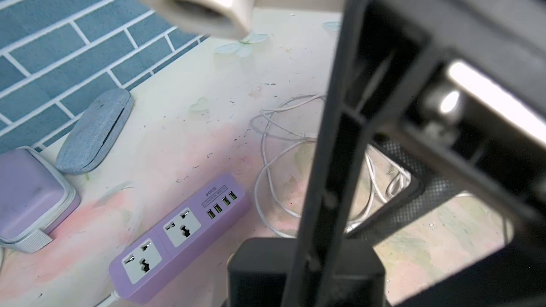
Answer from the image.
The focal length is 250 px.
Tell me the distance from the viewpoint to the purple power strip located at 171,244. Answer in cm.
27.2 centimeters.
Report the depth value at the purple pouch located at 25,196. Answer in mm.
306 millimeters.
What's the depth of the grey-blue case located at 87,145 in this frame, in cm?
36.2 centimeters.
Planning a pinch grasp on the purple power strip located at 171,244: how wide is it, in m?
0.057 meters.
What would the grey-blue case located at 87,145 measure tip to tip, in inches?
5.9 inches.
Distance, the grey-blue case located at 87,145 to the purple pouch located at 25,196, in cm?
8.7 centimeters.
